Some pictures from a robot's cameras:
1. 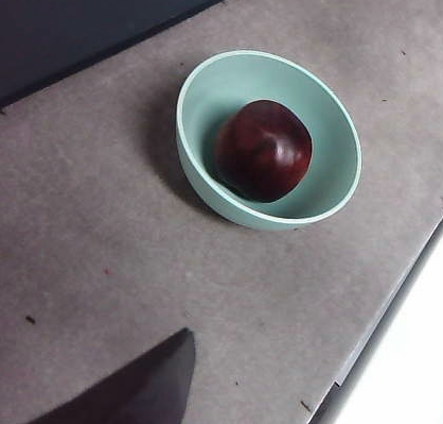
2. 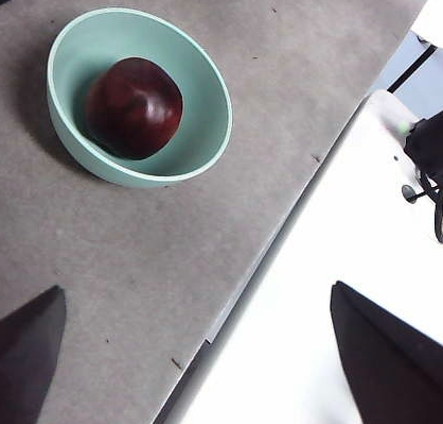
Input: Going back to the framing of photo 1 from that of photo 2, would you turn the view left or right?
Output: Left
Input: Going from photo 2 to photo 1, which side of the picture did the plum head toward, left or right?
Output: Right
